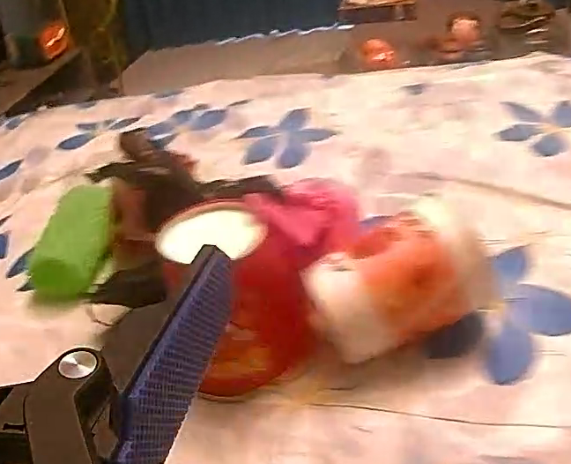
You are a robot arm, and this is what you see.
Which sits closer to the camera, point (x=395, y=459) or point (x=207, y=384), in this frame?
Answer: Point (x=395, y=459).
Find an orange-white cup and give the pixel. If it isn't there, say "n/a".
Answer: (x=407, y=288)
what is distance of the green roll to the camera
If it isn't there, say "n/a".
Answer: Approximately 359 mm.
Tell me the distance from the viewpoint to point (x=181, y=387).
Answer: Approximately 97 mm.
